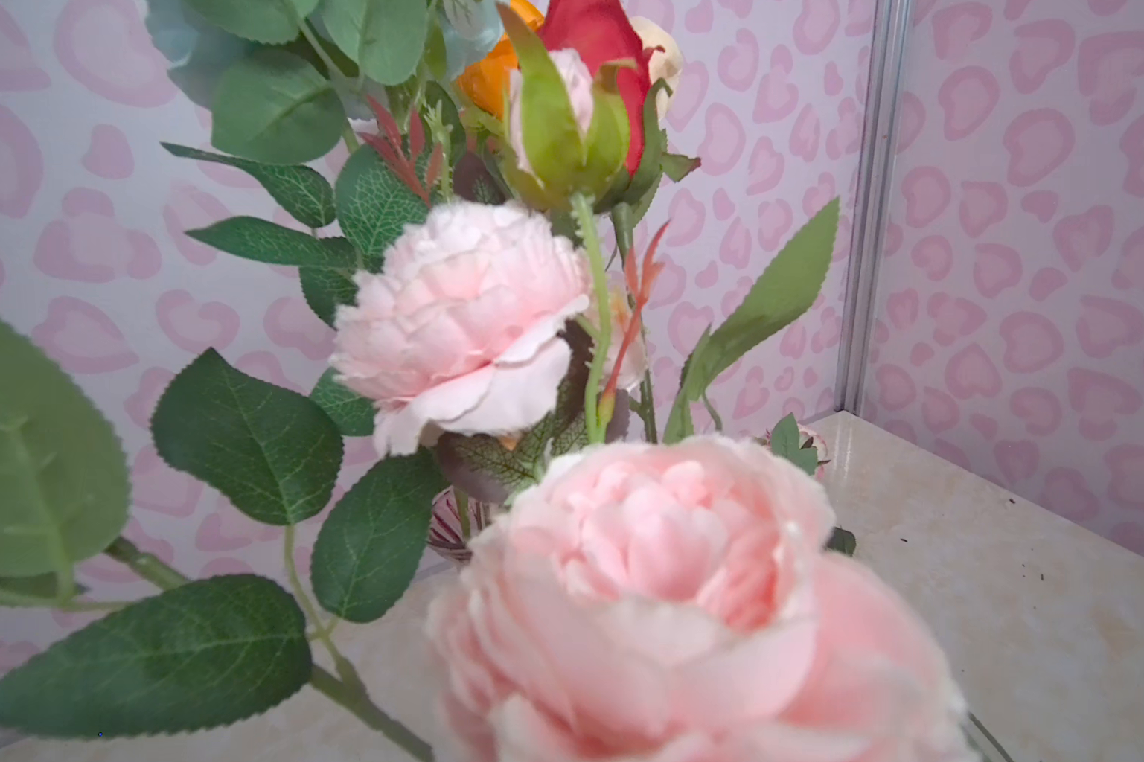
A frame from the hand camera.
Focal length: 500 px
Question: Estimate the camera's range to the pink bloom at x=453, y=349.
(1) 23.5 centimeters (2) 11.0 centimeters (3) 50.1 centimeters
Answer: (2)

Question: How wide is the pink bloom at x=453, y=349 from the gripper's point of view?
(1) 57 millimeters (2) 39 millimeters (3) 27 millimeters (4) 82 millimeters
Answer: (1)

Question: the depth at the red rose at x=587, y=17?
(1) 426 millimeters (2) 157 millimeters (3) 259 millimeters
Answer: (2)

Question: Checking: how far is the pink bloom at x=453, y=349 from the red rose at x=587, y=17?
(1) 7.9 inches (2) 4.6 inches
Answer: (2)

